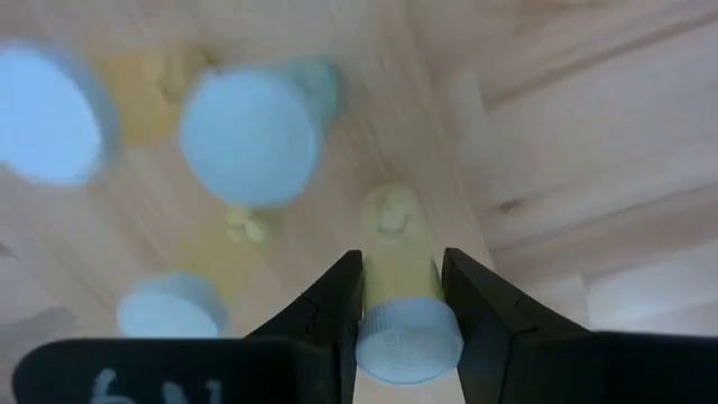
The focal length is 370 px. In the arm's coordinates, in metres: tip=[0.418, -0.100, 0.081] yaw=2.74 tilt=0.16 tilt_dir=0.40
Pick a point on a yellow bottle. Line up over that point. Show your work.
Yellow bottle: pixel (395, 253)
Where the gripper would land: (400, 263)
Offset right in the image: about -0.002 m
Offset up in the image: about 0.009 m
Image right, in the arm's axes = (cos(yaw), sin(yaw)) = (cos(2.74), sin(2.74)) = (-0.920, 0.391)
Image up, in the arm's axes = (-sin(yaw), cos(yaw)) = (-0.391, -0.920)
Move = offset right * image right + offset up * image up = -0.002 * (-0.920, 0.391) + 0.009 * (-0.391, -0.920) = (-0.002, -0.009) m
Target = tip + move = (0.418, -0.100) + (-0.002, -0.009) = (0.416, -0.109) m
Distance to move = sqrt((-0.002)^2 + (-0.009)^2) = 0.009 m
Lined up already (within 0.02 m)? 0.009 < 0.02, so yes
